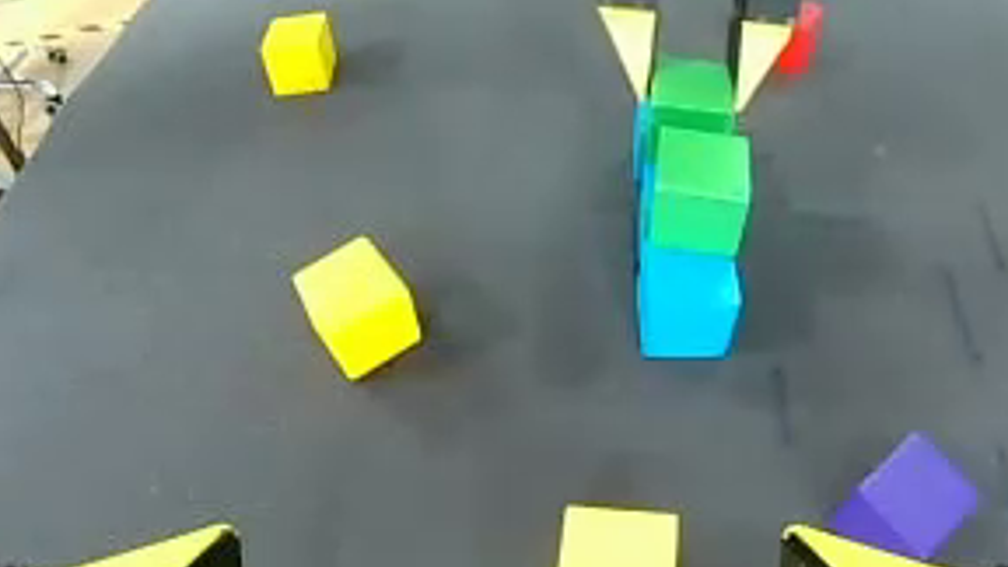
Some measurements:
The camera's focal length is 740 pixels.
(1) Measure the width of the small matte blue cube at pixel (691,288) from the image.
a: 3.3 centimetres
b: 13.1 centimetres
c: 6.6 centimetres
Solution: a
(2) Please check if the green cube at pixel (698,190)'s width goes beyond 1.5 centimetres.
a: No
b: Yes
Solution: b
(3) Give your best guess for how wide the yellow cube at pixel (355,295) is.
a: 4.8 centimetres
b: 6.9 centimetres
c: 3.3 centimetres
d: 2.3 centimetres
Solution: c
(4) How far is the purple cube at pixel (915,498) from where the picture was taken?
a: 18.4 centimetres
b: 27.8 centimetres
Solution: a
